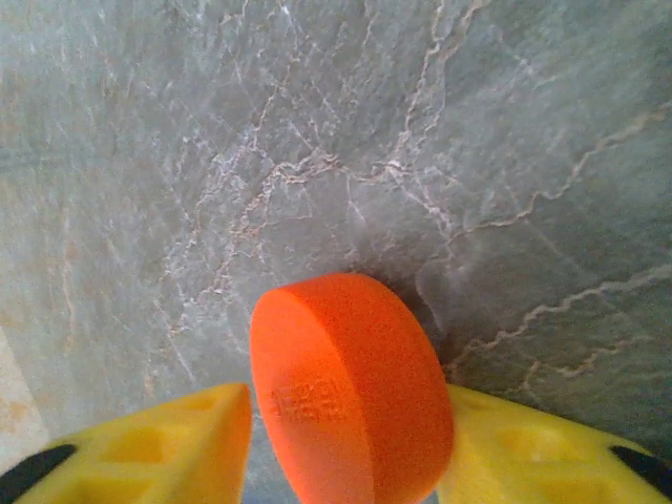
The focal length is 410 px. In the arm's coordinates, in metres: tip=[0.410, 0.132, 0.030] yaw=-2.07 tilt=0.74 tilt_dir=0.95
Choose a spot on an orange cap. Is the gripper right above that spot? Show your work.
Orange cap: at (351, 385)
Spot straight below the gripper: (341, 402)
Offset right in the picture ~ 0.013 m
Offset up in the picture ~ 0.020 m
Picture right, in the arm's axes = (cos(yaw), sin(yaw)) = (cos(-2.07), sin(-2.07)) = (-0.479, -0.878)
Picture up, in the arm's axes = (-sin(yaw), cos(yaw)) = (0.878, -0.479)
Move = offset right * picture right + offset up * picture up = 0.013 * (-0.479, -0.878) + 0.020 * (0.878, -0.479) = (0.011, -0.021) m
Goal = tip + move = (0.410, 0.132) + (0.011, -0.021) = (0.421, 0.111) m
Distance to move = sqrt(0.011**2 + (-0.021)**2) = 0.024 m
Lined up (within 0.02 m)? 0.024 >= 0.02, so no
